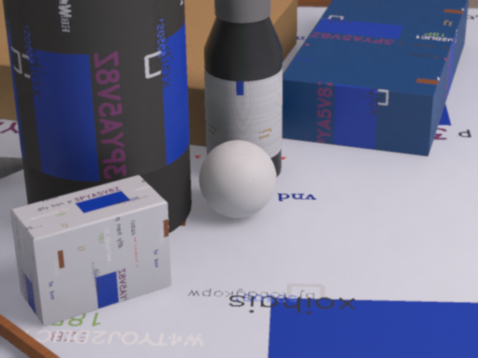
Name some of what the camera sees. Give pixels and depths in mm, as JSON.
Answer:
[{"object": "bottle", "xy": [244, 77], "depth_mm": 574}, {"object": "box", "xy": [375, 74], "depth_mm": 641}]

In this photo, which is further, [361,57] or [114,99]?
[361,57]

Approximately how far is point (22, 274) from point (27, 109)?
0.082 metres

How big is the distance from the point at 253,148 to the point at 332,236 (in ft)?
0.200

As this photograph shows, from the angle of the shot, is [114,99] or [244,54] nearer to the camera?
[114,99]

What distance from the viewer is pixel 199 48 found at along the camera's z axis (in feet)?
2.244

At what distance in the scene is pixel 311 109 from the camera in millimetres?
642

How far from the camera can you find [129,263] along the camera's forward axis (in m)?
0.501

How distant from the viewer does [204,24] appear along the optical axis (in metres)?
0.723

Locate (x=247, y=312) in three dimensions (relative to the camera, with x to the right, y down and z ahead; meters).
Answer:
(0.004, 0.062, 0.501)

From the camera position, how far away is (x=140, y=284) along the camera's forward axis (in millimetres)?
510

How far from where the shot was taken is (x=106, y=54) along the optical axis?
499mm

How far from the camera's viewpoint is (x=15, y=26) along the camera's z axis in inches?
20.02

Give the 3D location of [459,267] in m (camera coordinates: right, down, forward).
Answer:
(0.108, 0.044, 0.531)

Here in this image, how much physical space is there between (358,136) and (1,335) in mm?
257

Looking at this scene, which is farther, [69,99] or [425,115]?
[425,115]

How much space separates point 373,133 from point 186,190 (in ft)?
0.431

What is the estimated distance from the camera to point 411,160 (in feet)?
2.069
